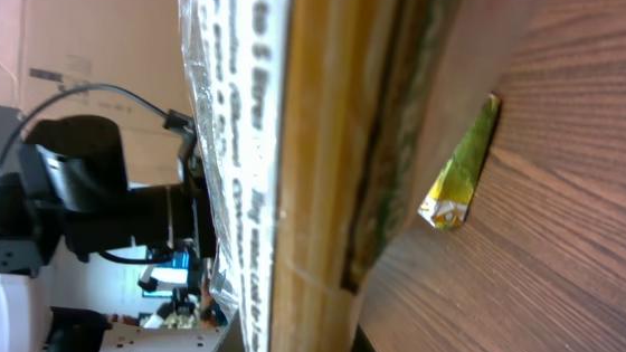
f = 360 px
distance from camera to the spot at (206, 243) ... 0.33 m
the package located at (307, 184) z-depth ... 0.05 m
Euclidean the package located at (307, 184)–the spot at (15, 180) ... 0.38 m
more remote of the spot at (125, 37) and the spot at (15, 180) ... the spot at (125, 37)
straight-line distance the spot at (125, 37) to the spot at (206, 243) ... 0.64 m
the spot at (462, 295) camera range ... 0.37 m
